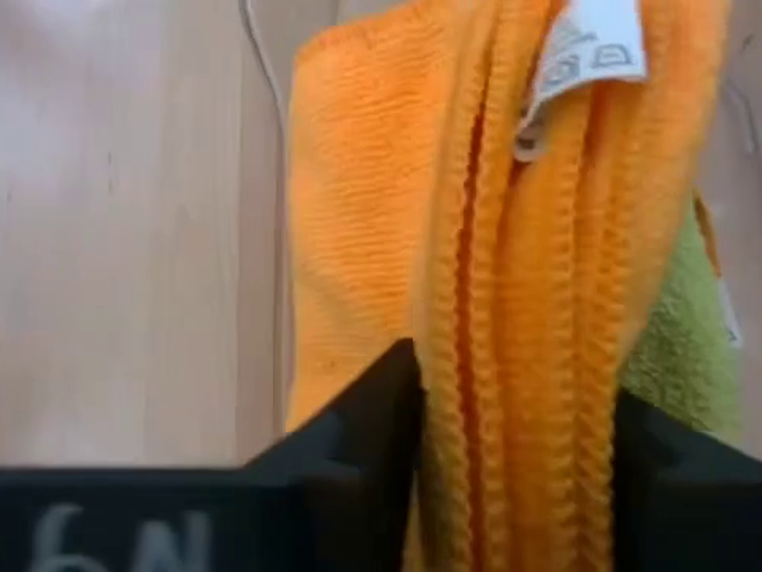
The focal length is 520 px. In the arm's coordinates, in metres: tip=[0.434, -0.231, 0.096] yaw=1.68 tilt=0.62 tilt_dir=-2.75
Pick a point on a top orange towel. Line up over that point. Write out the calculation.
Top orange towel: at (516, 239)
Where the gripper would land: (465, 374)
Gap right in the image ≈ 0.012 m
Gap up in the image ≈ 0.019 m
Image right, in the arm's axes = (cos(yaw), sin(yaw)) = (cos(1.68), sin(1.68)) = (-0.109, 0.994)
Image up, in the arm's axes = (-sin(yaw), cos(yaw)) = (-0.994, -0.109)
Move = gap right * image right + gap up * image up = 0.012 * (-0.109, 0.994) + 0.019 * (-0.994, -0.109) = (-0.020, 0.010) m
Goal = tip + move = (0.434, -0.231) + (-0.020, 0.010) = (0.414, -0.221) m
Length of the move = sqrt((-0.020)^2 + 0.010^2) = 0.022 m
Lined up before moving (within 0.02 m)? 0.022 >= 0.02, so no
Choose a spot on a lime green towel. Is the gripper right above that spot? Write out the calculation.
Lime green towel: at (685, 343)
Where the gripper would land: (465, 374)
Gap right in the image ≈ 0.044 m
Gap up in the image ≈ 0.005 m
Image right, in the arm's axes = (cos(yaw), sin(yaw)) = (cos(1.68), sin(1.68)) = (-0.109, 0.994)
Image up, in the arm's axes = (-sin(yaw), cos(yaw)) = (-0.994, -0.109)
Move = gap right * image right + gap up * image up = 0.044 * (-0.109, 0.994) + 0.005 * (-0.994, -0.109) = (-0.010, 0.043) m
Goal = tip + move = (0.434, -0.231) + (-0.010, 0.043) = (0.424, -0.188) m
Length of the move = sqrt((-0.010)^2 + 0.043^2) = 0.044 m
Lined up (within 0.02 m)? 0.044 >= 0.02, so no
